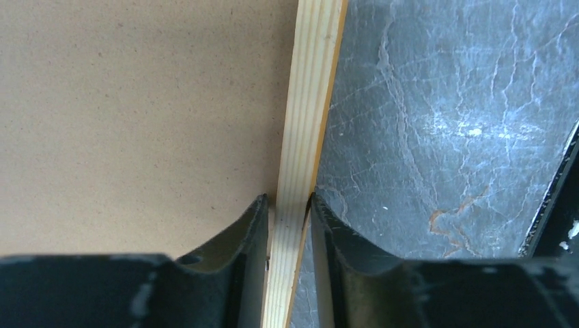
is the point at <476, 100> closer than 50 mm to the camera
Nope.

What's the additional depth of the point at <365, 69> compared with the point at <259, 238>?
My estimate is 26 mm.

What is the distance between the camera and the point at <330, 289>?
Its depth is about 73 mm.

whether the point at <267, 196> is farther from the viewer than the point at <537, 61>
Yep.

What's the distance to the point at <260, 104> from the camera position?
Its depth is about 139 mm.

How far from the point at <260, 104> is the point at <476, 100>?
~91 mm

